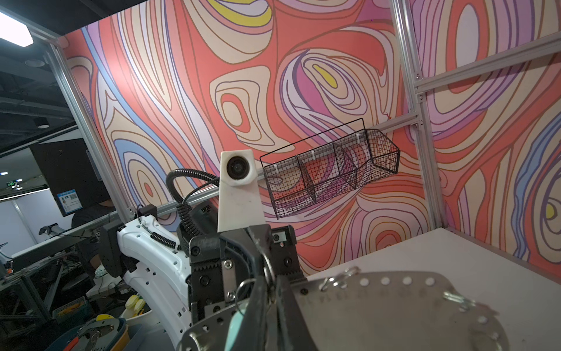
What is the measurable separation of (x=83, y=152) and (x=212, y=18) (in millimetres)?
615

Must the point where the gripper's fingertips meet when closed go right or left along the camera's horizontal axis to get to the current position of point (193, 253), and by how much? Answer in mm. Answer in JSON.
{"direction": "left", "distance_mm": 63}

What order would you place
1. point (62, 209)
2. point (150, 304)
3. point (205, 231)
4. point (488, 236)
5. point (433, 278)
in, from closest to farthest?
1. point (433, 278)
2. point (205, 231)
3. point (150, 304)
4. point (488, 236)
5. point (62, 209)

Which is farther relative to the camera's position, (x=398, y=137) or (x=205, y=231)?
(x=398, y=137)

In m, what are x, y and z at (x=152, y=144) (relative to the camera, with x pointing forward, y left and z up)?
(0.650, 0.386, 0.094)

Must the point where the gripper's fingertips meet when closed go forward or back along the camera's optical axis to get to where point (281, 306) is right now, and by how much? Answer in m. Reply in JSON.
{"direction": "back", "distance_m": 0.021}

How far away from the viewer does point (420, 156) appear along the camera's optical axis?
68.5 centimetres

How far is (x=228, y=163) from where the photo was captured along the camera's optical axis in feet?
0.616

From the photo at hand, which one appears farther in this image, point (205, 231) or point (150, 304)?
point (150, 304)

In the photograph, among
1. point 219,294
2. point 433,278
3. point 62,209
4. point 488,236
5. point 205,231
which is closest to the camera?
point 433,278

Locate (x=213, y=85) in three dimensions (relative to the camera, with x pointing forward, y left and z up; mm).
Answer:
(631, 178, 270)

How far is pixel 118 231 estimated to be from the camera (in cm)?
34.4

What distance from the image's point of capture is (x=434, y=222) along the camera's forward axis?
713 millimetres

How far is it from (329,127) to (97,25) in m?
0.777

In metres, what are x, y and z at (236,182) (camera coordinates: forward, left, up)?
(0.184, 0.031, -0.007)

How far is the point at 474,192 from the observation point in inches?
22.49

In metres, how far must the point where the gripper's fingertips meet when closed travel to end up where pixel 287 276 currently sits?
0.103

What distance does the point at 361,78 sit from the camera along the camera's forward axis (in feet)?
2.116

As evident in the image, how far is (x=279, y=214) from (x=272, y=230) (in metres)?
0.503

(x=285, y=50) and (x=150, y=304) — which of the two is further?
(x=285, y=50)

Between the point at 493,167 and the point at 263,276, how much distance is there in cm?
71.6

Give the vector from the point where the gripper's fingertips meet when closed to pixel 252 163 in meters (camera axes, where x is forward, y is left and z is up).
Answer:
(0.092, 0.015, 0.061)

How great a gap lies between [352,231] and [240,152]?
26.29 inches

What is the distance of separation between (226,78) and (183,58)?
0.141m

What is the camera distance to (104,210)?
74.8 cm

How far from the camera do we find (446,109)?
0.580m

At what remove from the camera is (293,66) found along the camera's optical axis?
63.1cm
